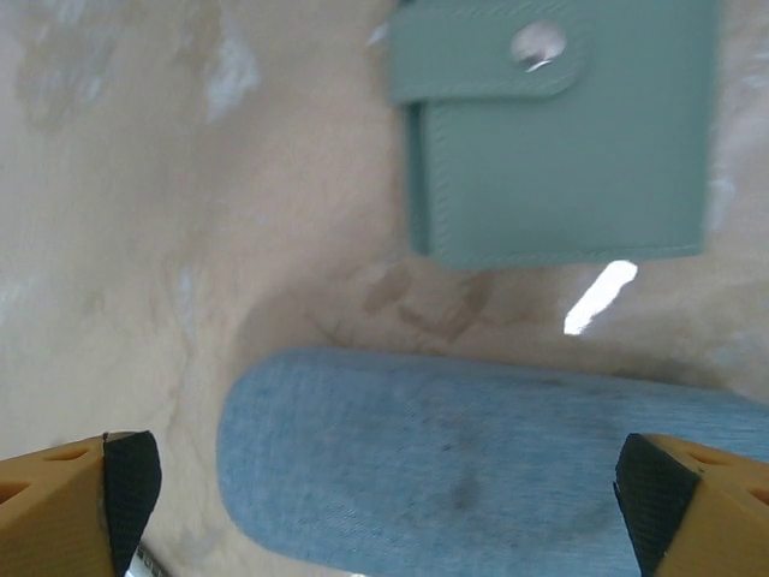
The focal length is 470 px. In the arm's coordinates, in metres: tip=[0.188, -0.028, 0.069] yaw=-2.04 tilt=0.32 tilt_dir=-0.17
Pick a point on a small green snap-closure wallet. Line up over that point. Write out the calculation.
Small green snap-closure wallet: pixel (553, 144)
Where the gripper would land: (401, 411)
Error right in the image: about 0.038 m
Error up in the image: about 0.066 m
Image right, in the arm's axes = (cos(yaw), sin(yaw)) = (cos(-2.04), sin(-2.04)) = (-0.452, -0.892)
Image up, in the arm's axes = (-sin(yaw), cos(yaw)) = (0.892, -0.452)
Move = error right * image right + error up * image up = 0.038 * (-0.452, -0.892) + 0.066 * (0.892, -0.452) = (0.042, -0.064) m
Target = tip + move = (0.188, -0.028) + (0.042, -0.064) = (0.230, -0.092) m
Length of the move = sqrt(0.042^2 + (-0.064)^2) = 0.077 m
Lined up before the move (within 0.02 m)? 0.077 >= 0.02, so no
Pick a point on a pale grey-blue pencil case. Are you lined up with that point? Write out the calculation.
Pale grey-blue pencil case: pixel (481, 463)
Where the gripper would land: (401, 411)
Error right in the image: about 0.021 m
Error up in the image: about -0.012 m
Image right, in the arm's axes = (cos(yaw), sin(yaw)) = (cos(-2.04), sin(-2.04)) = (-0.452, -0.892)
Image up, in the arm's axes = (-sin(yaw), cos(yaw)) = (0.892, -0.452)
Move = error right * image right + error up * image up = 0.021 * (-0.452, -0.892) + (-0.012) * (0.892, -0.452) = (-0.020, -0.013) m
Target = tip + move = (0.188, -0.028) + (-0.020, -0.013) = (0.168, -0.041) m
Length of the move = sqrt((-0.020)^2 + (-0.013)^2) = 0.024 m
Lined up (within 0.02 m)? 0.024 >= 0.02, so no
